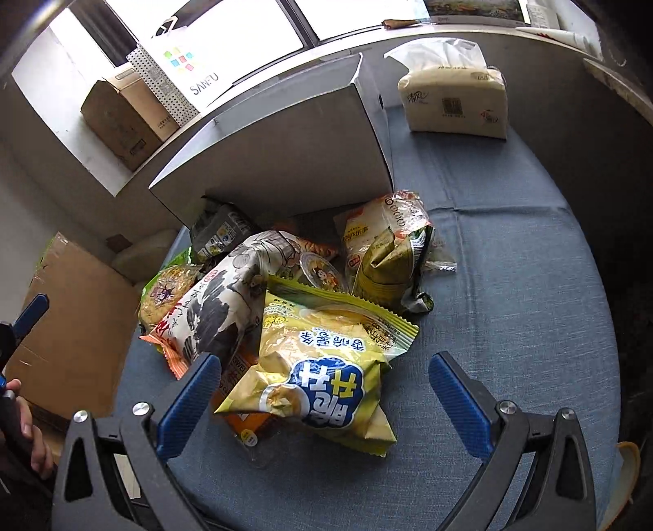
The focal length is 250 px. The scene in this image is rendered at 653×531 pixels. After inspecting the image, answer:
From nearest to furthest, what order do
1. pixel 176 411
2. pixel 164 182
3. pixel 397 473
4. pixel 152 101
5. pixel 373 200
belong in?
pixel 176 411, pixel 397 473, pixel 373 200, pixel 164 182, pixel 152 101

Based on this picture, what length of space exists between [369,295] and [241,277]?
8.3 centimetres

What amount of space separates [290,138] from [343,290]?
5.42 inches

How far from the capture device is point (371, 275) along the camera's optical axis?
0.485ft

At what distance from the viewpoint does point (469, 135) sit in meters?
0.235

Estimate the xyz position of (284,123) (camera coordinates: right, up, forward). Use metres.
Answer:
(-0.031, 0.134, 0.179)

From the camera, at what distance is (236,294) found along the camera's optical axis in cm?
15.3

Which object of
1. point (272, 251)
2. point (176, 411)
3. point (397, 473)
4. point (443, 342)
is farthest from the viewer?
point (272, 251)

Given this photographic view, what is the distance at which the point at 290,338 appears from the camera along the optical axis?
126 mm

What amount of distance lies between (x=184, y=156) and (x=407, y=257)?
1.201 ft

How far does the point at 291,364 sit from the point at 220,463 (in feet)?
0.475

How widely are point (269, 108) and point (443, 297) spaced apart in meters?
0.385

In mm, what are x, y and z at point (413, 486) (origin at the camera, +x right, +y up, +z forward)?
(56, -123, 107)

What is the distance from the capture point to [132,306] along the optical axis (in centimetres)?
76.0

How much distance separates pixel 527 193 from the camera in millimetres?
166

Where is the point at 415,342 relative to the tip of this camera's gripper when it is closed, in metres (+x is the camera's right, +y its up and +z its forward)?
(0.062, -0.003, 0.027)

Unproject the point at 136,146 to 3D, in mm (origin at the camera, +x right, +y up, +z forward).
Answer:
(-667, 490, 620)

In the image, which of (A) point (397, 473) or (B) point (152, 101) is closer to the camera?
(A) point (397, 473)

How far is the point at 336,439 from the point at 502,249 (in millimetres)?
177

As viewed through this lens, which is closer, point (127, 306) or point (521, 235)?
point (521, 235)

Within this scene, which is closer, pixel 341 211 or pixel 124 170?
pixel 341 211

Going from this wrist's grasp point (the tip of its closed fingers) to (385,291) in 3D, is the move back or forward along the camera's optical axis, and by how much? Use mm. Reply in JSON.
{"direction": "forward", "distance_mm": 19}

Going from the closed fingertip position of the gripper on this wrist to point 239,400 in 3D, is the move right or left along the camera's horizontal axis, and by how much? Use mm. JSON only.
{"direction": "left", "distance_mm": 41}

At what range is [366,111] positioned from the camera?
0.527 ft

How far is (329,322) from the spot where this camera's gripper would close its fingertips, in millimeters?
19

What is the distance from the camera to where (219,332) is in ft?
0.461

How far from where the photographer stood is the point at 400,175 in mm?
245
